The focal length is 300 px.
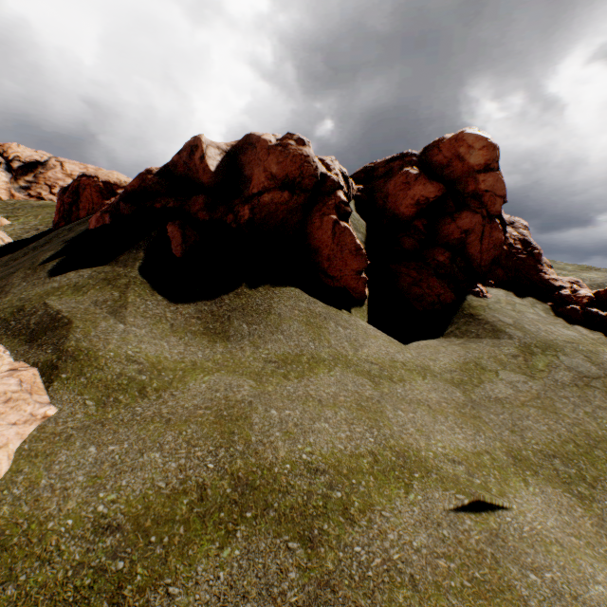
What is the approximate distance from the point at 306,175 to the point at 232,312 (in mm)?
5746

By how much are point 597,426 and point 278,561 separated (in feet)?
31.5

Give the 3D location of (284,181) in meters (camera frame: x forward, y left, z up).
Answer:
(10.85, 0.70, 4.36)

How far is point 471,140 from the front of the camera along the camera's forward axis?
15508mm

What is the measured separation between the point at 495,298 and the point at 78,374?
54.4ft

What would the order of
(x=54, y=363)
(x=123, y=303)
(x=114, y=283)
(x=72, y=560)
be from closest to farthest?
1. (x=72, y=560)
2. (x=54, y=363)
3. (x=123, y=303)
4. (x=114, y=283)

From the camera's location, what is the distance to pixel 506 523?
5.20 m

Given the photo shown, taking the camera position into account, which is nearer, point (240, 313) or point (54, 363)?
point (54, 363)

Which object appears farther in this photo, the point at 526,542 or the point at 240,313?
the point at 240,313

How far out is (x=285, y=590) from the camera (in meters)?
3.74

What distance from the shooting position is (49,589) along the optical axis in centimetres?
348

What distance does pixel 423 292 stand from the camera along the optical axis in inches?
555

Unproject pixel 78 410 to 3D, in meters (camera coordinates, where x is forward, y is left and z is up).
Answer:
(5.57, 4.13, -1.96)

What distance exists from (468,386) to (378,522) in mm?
6154

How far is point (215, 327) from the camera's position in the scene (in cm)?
838

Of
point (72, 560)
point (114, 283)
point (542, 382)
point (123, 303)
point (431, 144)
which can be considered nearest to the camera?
point (72, 560)

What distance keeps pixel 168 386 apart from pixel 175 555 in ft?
10.2

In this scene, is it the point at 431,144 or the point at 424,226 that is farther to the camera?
the point at 431,144

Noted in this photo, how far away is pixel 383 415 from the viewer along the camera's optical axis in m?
6.69

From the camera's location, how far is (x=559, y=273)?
126 feet

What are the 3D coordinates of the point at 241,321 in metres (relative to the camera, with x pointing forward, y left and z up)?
(8.61, 1.76, -0.52)

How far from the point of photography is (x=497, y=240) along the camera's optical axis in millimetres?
16688

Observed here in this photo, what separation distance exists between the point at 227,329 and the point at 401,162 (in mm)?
15149
